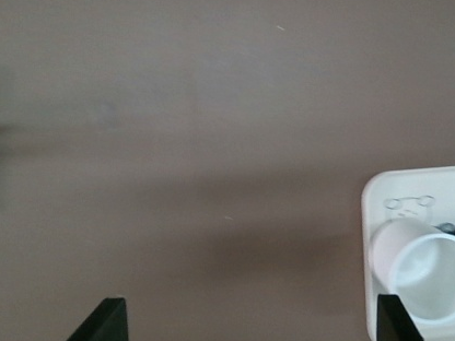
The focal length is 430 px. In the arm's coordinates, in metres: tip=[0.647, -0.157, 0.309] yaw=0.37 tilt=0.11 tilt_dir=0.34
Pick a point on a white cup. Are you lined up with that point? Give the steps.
White cup: pixel (424, 266)
Going straight down, the gripper lands at: (241, 176)
Error right in the picture: about 0.219 m
Error up in the picture: about -0.119 m
Picture right, in the arm's axes = (cos(yaw), sin(yaw)) = (cos(0.37), sin(0.37)) = (0.932, 0.362)
Picture up, in the arm's axes = (-sin(yaw), cos(yaw)) = (-0.362, 0.932)
Move = error right * picture right + error up * picture up = 0.219 * (0.932, 0.362) + (-0.119) * (-0.362, 0.932) = (0.247, -0.032) m
Goal = tip + move = (0.647, -0.157) + (0.247, -0.032) = (0.894, -0.189) m
Length of the move = sqrt(0.247^2 + (-0.032)^2) = 0.249 m
Lined up (within 0.02 m)? 0.249 >= 0.02, so no
